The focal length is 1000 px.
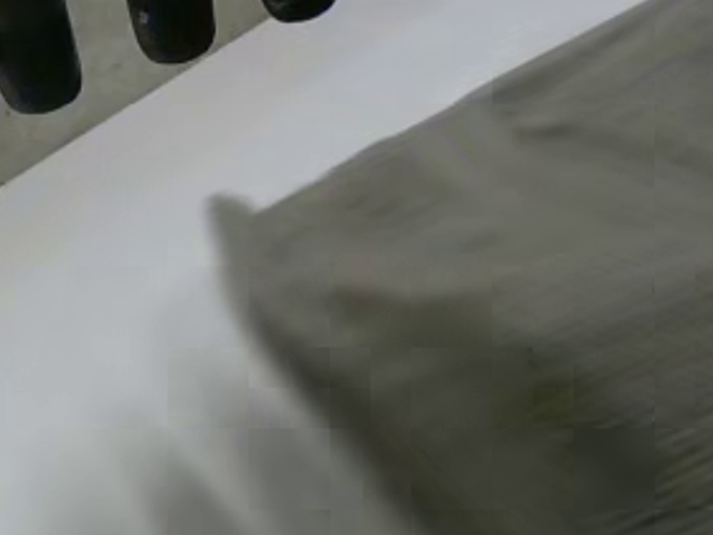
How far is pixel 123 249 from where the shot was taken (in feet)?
1.35

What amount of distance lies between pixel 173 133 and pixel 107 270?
142 millimetres

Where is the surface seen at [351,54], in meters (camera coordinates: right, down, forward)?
(-0.003, -0.101, 0.494)

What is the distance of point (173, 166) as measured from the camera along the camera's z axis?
473mm

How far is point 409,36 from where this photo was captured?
0.48 meters

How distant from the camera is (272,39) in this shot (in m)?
0.59

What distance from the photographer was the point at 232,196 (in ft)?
1.33

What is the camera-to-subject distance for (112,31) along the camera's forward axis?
0.60 meters

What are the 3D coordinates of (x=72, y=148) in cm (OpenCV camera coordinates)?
(-16.4, -6.8, 58.3)

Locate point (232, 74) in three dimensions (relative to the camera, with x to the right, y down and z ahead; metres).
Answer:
(-0.069, -0.105, 0.567)

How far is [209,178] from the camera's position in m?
0.44

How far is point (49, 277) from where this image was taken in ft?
1.38

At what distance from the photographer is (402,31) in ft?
1.61

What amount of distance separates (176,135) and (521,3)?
18.2 cm
